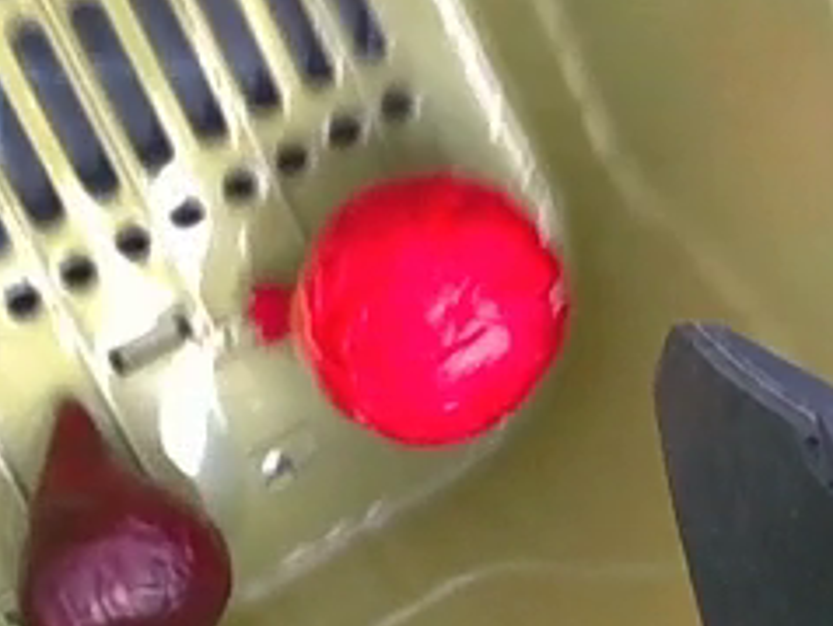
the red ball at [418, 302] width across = 65 millimetres
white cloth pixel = not in frame
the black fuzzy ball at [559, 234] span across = not in frame
